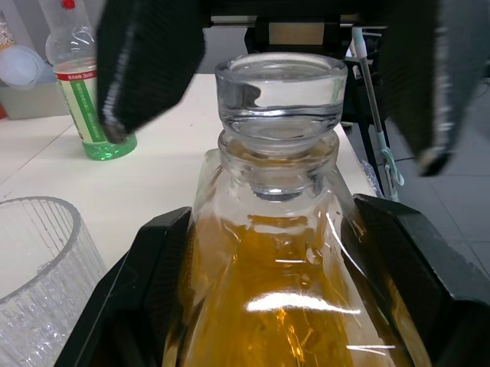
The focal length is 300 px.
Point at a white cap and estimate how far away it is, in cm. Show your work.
Position in the image: (21, 64)
Edge pixels: (22, 46), (22, 89)
Apparent size = 89 - 46 = 43 px
True size: about 6.2 cm
Distance = focal length * true size / apparent size = 300 * 6.2 / 43 = 43.3 cm
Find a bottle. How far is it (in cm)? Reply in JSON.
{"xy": [70, 45], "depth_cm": 30.1}
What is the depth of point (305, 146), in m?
0.070
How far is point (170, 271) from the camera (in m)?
0.068
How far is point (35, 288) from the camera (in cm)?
10.6
